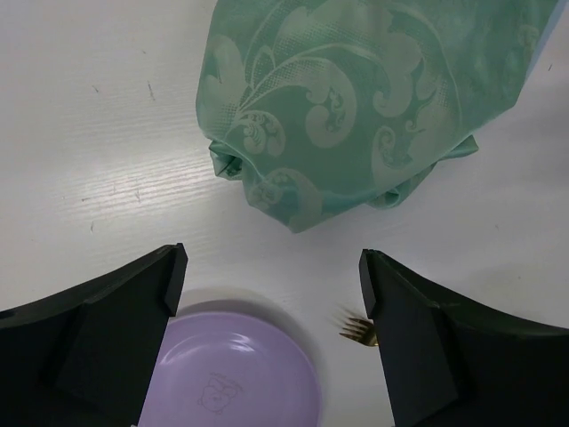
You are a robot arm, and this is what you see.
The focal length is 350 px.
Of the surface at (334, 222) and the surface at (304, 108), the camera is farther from the surface at (334, 222).
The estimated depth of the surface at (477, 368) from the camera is 6.3 centimetres.
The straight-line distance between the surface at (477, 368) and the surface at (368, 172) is 21.4 centimetres.
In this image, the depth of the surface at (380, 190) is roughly 27.2 centimetres.
